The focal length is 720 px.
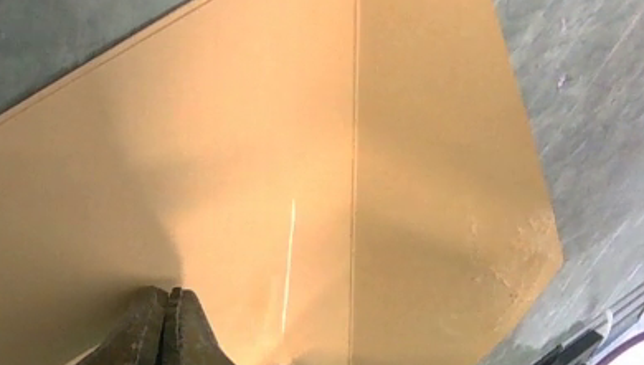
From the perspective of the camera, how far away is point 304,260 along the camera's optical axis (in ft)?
0.610

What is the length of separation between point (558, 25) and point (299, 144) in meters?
0.113

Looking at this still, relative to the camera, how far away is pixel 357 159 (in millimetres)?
178

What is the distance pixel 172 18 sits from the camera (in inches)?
4.44

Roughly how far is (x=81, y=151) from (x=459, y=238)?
114mm

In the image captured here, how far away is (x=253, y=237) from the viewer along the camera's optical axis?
0.532ft

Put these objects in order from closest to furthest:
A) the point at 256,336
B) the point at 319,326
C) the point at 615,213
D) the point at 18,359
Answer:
the point at 18,359, the point at 256,336, the point at 319,326, the point at 615,213

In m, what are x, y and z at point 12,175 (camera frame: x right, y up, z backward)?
(-0.047, 0.001, -0.102)

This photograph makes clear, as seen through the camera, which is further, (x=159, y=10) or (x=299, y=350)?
(x=299, y=350)

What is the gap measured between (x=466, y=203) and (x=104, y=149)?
0.102 m

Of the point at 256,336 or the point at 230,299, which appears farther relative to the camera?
the point at 256,336

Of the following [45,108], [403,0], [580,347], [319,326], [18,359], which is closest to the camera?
[45,108]

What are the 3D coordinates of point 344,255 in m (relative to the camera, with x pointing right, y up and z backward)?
(0.005, -0.020, -0.202)

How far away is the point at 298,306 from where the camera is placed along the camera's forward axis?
197 millimetres

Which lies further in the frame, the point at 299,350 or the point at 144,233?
the point at 299,350

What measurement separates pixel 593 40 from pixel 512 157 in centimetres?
10.6

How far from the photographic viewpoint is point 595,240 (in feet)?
1.448

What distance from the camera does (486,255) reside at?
0.199 metres

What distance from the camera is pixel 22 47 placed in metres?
0.095

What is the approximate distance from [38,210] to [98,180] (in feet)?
0.038

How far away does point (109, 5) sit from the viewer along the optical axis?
4.06 inches

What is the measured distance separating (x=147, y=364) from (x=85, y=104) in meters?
0.041

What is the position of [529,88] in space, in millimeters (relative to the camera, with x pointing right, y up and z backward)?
(64, 29, -242)
